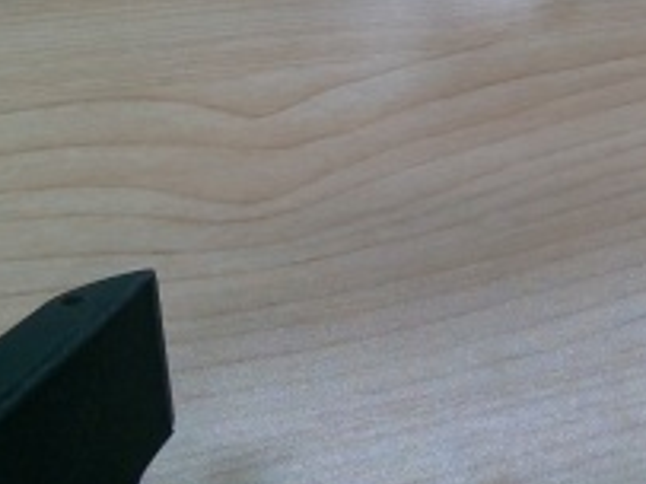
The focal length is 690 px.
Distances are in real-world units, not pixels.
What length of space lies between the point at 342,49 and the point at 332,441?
9.8cm

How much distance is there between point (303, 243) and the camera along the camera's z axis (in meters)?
0.14

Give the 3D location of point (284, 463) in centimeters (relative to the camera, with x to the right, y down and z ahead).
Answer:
(-0.6, 3.5, 11.1)

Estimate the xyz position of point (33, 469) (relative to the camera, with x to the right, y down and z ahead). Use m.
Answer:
(-0.025, 0.020, 0.066)

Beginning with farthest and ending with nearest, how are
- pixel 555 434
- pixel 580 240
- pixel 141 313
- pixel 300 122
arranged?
pixel 300 122 → pixel 580 240 → pixel 555 434 → pixel 141 313

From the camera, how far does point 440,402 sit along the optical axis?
0.371 ft

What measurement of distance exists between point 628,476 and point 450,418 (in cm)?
3.0

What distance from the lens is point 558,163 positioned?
141 millimetres

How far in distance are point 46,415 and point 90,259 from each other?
7.6 centimetres

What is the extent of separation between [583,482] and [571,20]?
0.12m

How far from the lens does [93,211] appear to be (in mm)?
147

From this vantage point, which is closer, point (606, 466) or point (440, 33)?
point (606, 466)

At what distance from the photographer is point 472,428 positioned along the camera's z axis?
11.0cm

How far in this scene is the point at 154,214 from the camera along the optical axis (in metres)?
0.14

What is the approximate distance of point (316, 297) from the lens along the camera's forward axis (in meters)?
0.13

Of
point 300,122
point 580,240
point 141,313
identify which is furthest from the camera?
point 300,122

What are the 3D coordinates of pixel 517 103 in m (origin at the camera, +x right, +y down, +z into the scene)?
(0.044, -0.032, 0.153)

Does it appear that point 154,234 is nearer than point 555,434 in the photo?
No

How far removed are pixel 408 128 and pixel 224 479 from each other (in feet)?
0.27

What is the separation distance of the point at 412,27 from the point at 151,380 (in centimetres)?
11.9

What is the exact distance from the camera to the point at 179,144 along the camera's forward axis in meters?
0.16

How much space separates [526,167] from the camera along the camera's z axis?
0.14m

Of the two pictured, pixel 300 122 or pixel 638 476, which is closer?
pixel 638 476
